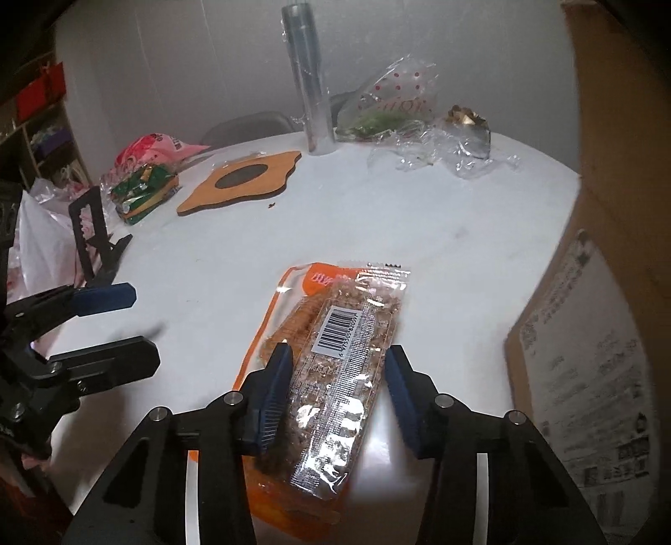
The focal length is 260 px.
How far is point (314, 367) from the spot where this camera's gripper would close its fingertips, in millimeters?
13

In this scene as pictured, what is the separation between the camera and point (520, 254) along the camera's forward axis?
0.19m

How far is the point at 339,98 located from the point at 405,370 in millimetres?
968

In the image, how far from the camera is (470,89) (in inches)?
27.51

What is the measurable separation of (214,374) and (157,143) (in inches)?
25.79

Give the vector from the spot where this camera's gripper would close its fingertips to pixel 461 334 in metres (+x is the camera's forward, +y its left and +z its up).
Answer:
(0.023, -0.082, 0.005)

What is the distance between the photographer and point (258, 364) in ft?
0.50

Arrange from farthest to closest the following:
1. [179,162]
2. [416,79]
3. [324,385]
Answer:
[179,162]
[416,79]
[324,385]

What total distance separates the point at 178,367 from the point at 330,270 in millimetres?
136

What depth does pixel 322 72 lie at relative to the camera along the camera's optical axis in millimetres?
322

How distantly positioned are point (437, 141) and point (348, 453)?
1.380 ft

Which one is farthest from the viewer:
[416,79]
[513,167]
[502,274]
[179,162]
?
[179,162]

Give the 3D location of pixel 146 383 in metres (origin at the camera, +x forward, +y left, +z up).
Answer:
(0.152, 0.147, -0.076)

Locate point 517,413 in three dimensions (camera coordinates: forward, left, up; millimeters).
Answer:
(62, -61, -43)

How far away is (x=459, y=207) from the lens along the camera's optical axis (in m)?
0.25

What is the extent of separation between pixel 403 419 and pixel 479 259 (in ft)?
0.54

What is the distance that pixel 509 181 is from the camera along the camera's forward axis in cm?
29.3

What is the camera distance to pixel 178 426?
0.06 m

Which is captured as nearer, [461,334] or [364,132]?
[461,334]

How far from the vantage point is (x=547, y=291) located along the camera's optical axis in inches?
3.43

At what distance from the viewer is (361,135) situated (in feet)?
1.46

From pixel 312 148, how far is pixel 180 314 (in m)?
0.36

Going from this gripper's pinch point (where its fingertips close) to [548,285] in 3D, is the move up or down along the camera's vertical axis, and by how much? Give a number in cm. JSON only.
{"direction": "up", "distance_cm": 3.7}

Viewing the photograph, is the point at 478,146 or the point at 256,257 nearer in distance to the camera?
the point at 256,257

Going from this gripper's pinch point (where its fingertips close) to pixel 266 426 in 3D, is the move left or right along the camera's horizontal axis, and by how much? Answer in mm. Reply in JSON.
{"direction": "left", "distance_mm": 24}

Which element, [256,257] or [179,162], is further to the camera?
[179,162]

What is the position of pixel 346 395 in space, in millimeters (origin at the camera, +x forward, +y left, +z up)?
(113, -5, -51)
